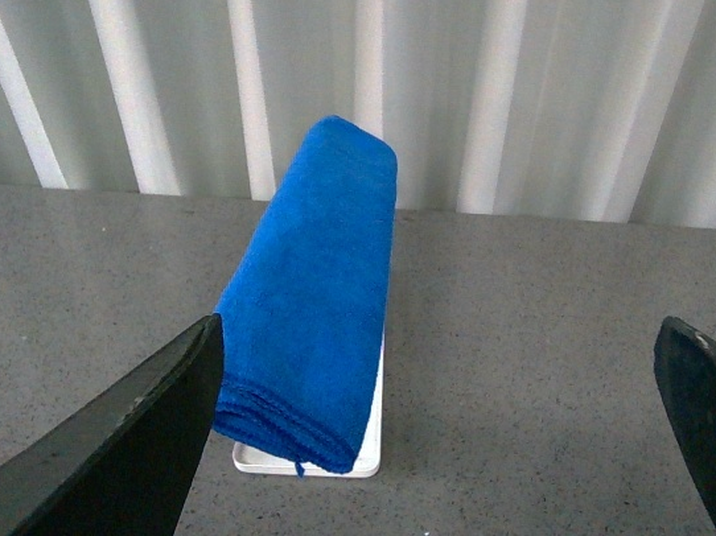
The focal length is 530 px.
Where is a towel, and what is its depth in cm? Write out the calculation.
Position in the image: (316, 292)
Endpoints: (223, 291), (385, 300)
Apparent size = sqrt((385 - 223)^2 + (300 - 291)^2) = 162 px
Real size: about 10.1 cm
Distance from the camera = focal length * real size / apparent size = 530 * 10.1 / 162 = 33.0 cm
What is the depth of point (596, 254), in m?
0.62
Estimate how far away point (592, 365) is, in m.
0.46
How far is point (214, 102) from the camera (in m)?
0.64
